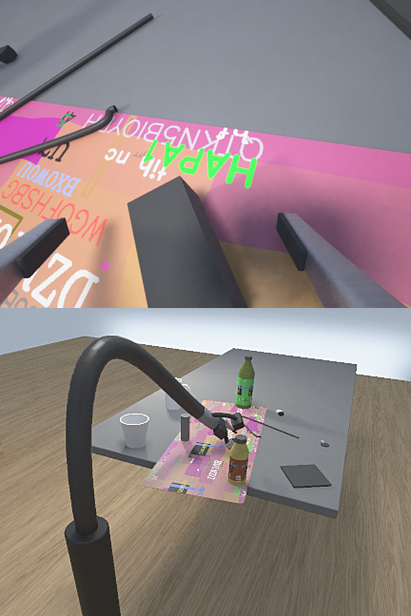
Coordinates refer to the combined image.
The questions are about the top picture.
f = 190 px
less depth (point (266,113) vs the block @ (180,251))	The block @ (180,251).
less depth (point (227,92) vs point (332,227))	Point (332,227).
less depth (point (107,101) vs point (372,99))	Point (372,99).
